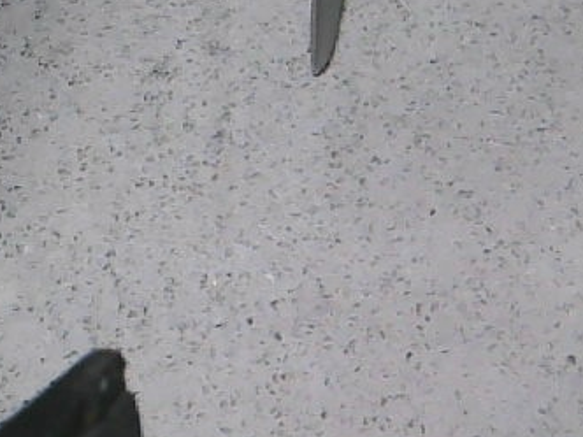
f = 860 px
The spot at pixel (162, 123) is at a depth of 12.3 inches.
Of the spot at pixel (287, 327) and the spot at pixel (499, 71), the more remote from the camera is the spot at pixel (499, 71).
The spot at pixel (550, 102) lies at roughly 12.9 inches from the camera.
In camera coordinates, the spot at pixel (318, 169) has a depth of 12.1 inches.
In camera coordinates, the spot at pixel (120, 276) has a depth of 11.2 inches.
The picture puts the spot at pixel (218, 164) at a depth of 12.0 inches.
